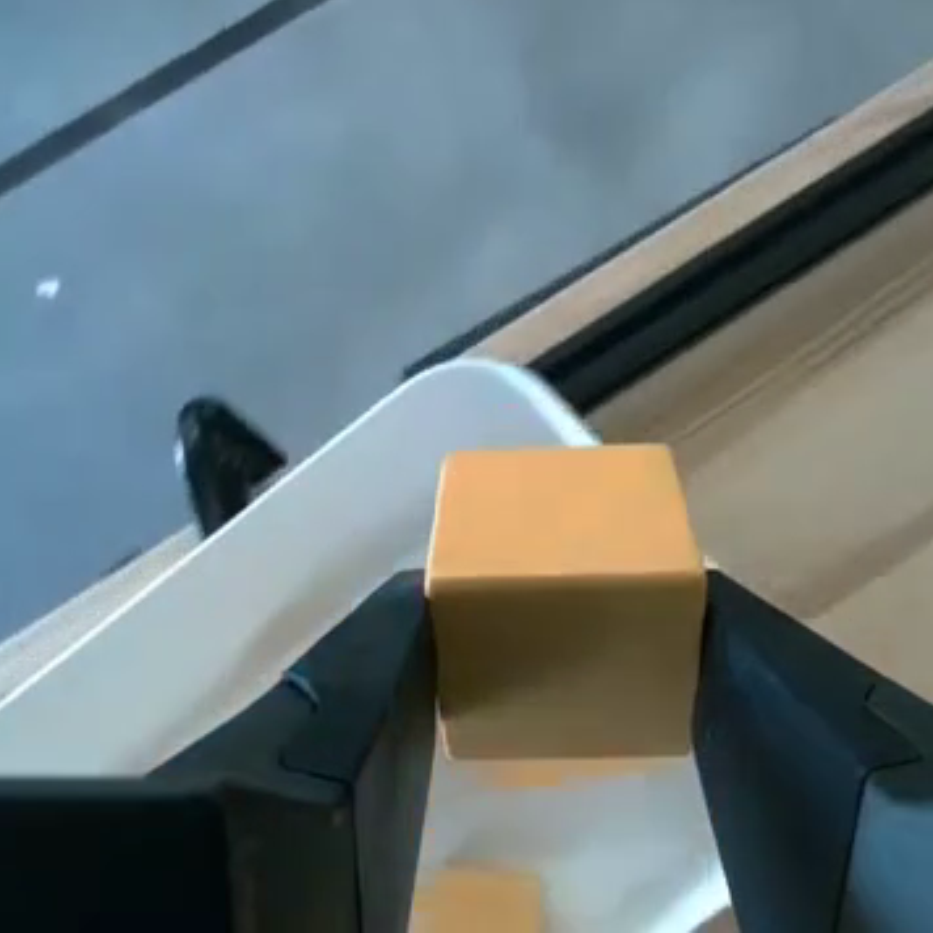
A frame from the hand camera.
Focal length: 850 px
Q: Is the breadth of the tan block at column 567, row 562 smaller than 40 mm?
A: yep
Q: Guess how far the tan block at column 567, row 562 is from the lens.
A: The camera is 94 mm from the tan block at column 567, row 562.
